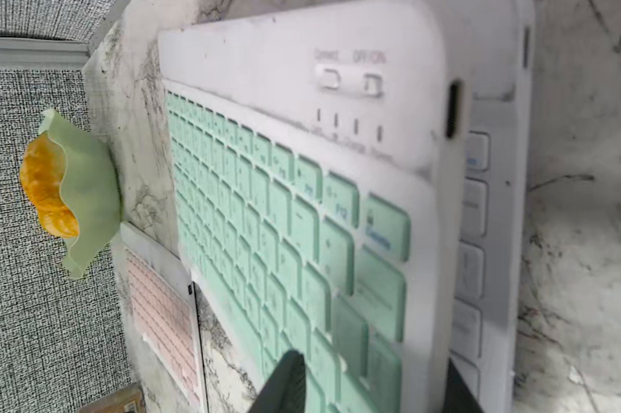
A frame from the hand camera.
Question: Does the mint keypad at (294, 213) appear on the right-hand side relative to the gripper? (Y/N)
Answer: N.

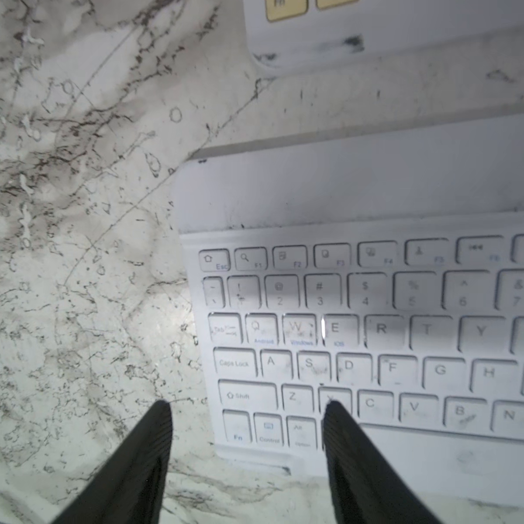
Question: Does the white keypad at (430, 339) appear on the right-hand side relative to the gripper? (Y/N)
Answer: Y.

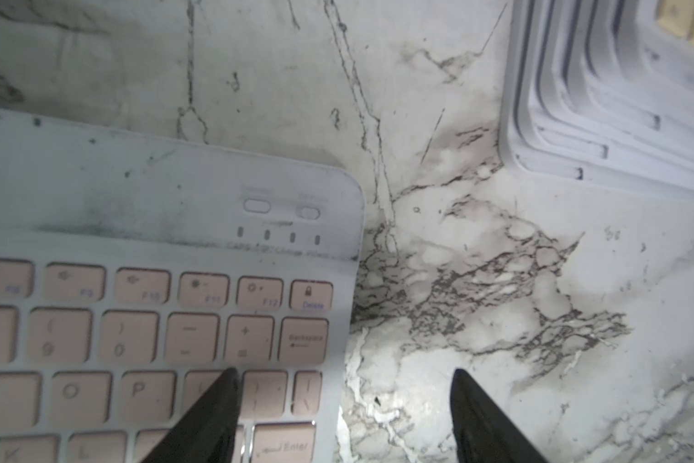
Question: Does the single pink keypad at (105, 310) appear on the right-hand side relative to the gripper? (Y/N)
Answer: N.

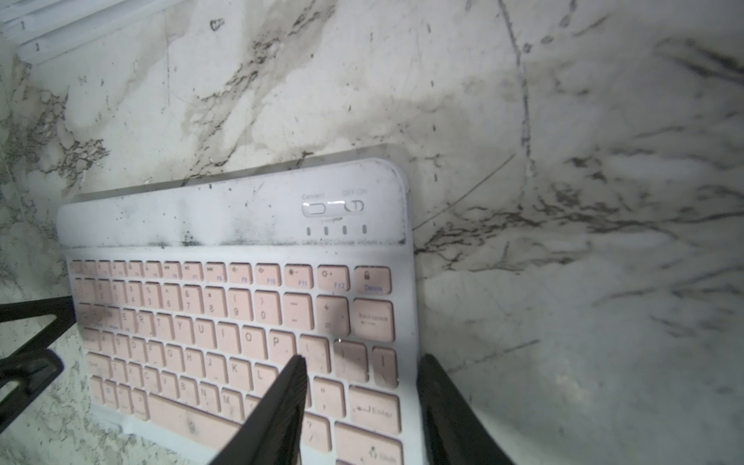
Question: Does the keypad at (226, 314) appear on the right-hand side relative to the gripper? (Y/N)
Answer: N.

